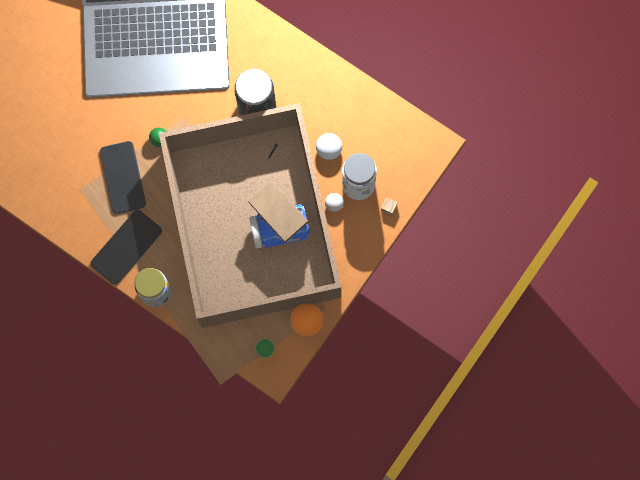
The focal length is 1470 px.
Depth estimate for the phone at column 126, row 247, please. Give it in m. No need to be exact. 3.1
So how far away from us is the point at column 36, row 171 in this picture, in m? No need to be exact. 3.2
What depth would a depth sensor at the camera report for the ball at column 328, row 146, in m? No need to be exact. 3.1
Of the jar at column 152, row 287 and the point at column 595, row 79, which is a longer way from the camera? point at column 595, row 79
Between the ball at column 328, row 146 and the phone at column 126, row 247, what's the distance, in m? No need to be exact. 0.5
